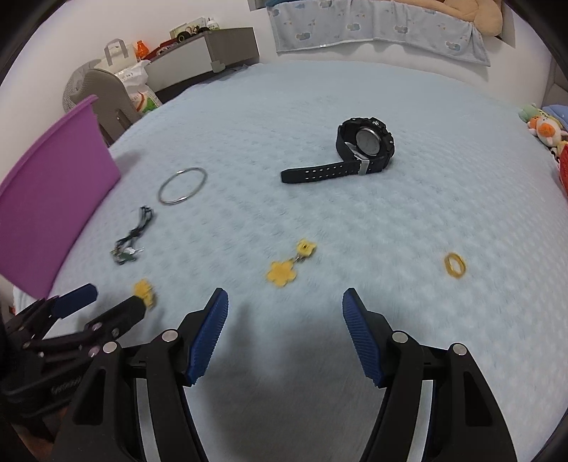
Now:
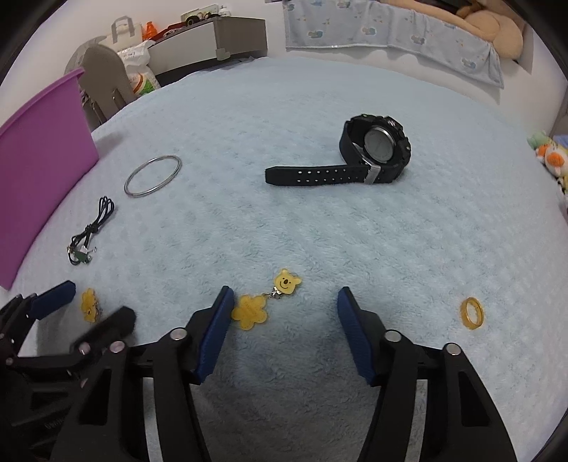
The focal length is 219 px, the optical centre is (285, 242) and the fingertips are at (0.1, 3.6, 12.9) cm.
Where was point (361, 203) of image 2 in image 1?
[357, 190]
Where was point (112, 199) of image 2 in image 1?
[151, 207]
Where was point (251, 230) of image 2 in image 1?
[275, 217]
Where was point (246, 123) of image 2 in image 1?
[257, 134]
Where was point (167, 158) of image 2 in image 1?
[192, 170]
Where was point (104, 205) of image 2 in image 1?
[144, 213]
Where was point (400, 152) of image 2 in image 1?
[385, 146]
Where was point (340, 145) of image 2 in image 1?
[336, 146]
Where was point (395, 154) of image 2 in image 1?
[381, 148]
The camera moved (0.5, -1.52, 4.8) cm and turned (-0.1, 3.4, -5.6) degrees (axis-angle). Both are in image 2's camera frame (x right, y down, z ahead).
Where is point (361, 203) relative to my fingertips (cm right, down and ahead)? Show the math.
Match in image 1: (357, 190)
Lens distortion: small
With the camera's turn undone = (357, 190) rotated by (0.1, -3.4, 5.6) degrees = (348, 197)
Parallax in x = 348 - 361 = -13 px
Pixels from centre = 348 - 285 = 63 px
Depth = (focal length × move right - pixels from centre × move ahead) / parallax = (219 × 0.5 - 63 × 4.8) / (-13) = (109.5 - 302.4) / (-13) = -192.9 / (-13) = 14.8 cm
Right of the camera ≈ 5.5 cm
Down from the camera ≈ -2.8 cm
Offset = (right, down, depth) - fingertips = (5.5, -2.8, 14.8) - (0.1, 3.6, 12.9) = (5.4, -6.4, 1.9) cm
Between the fingers? no
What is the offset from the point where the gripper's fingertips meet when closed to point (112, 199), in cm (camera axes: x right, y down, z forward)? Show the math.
Match in image 1: (151, 207)
Lens distortion: too large to triangulate
Depth ≈ 18.1 cm
Right of the camera ≈ -18.9 cm
Down from the camera ≈ -4.7 cm
Offset = (right, down, depth) - fingertips = (-18.9, -4.7, 18.1) - (0.1, 3.6, 12.9) = (-19.0, -8.3, 5.2) cm
Between the fingers? no
